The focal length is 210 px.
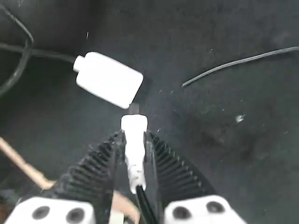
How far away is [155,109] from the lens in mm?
200

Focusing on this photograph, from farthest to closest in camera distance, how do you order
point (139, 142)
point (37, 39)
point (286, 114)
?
1. point (286, 114)
2. point (37, 39)
3. point (139, 142)

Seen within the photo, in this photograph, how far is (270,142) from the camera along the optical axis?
0.212 m

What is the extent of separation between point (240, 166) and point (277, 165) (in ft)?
0.128

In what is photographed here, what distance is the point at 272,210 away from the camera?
23.7 cm

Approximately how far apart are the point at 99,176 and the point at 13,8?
6.42 inches

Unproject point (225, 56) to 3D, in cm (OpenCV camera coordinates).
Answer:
(6.9, -4.7, 18.9)

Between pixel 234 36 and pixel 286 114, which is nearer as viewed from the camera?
pixel 234 36

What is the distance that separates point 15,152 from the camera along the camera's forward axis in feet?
0.679

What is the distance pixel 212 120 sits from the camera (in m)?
0.204

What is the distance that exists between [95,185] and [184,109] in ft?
0.428

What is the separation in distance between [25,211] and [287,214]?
0.899 ft

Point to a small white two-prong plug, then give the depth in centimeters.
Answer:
(134, 156), 12.0 centimeters

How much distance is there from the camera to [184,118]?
0.203 meters

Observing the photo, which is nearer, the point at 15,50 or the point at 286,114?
the point at 15,50

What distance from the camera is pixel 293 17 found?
0.598 feet

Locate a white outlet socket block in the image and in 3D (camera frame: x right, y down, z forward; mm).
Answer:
(109, 79), at (-31, -24, 173)

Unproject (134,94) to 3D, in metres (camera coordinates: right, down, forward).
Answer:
(-0.011, -0.012, 0.178)

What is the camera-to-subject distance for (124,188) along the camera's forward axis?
0.725ft
